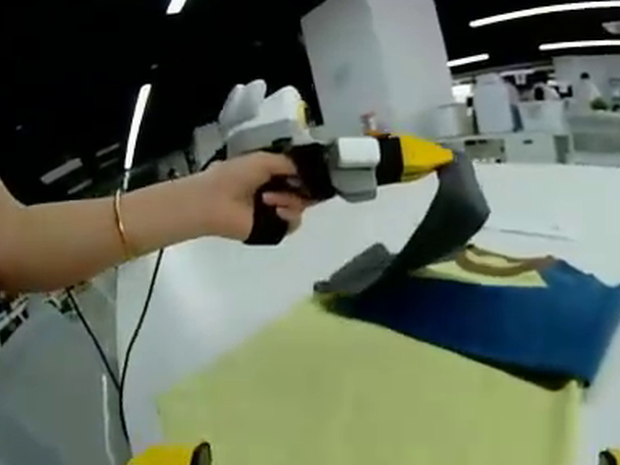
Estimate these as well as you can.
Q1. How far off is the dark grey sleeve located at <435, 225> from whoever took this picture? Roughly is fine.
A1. roughly 0.28m

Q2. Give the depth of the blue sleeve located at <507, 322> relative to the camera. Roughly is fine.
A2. roughly 0.26m

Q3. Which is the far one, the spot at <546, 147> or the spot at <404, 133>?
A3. the spot at <404, 133>

